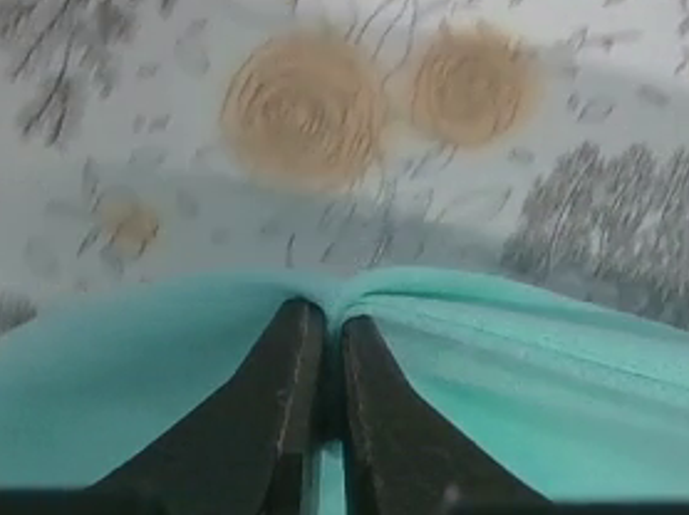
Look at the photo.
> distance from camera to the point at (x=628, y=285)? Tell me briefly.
The camera depth at the point at (x=628, y=285) is 25.7 cm.
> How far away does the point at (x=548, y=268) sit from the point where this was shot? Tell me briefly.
The point at (x=548, y=268) is at a depth of 25.3 cm.
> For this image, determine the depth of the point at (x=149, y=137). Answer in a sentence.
From the lens, the point at (x=149, y=137) is about 23.4 cm away.
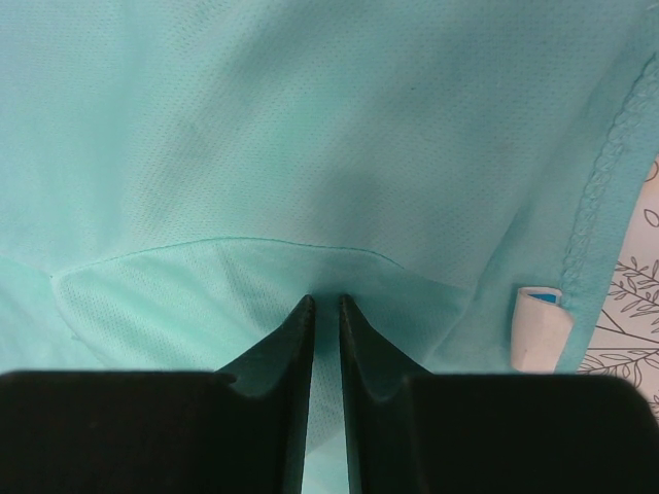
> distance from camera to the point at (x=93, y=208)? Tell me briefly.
The camera depth at the point at (x=93, y=208) is 15.4 cm.
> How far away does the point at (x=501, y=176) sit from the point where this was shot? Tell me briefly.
The point at (x=501, y=176) is at a depth of 11.2 cm.
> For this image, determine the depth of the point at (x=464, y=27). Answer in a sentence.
From the lens, the point at (x=464, y=27) is about 9.9 cm away.
